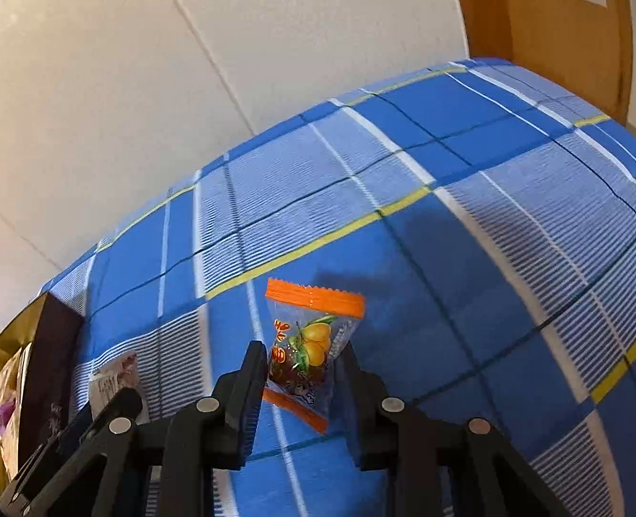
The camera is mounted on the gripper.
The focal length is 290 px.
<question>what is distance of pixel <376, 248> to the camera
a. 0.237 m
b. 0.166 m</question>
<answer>b</answer>
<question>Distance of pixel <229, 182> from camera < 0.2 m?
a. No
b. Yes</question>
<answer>a</answer>
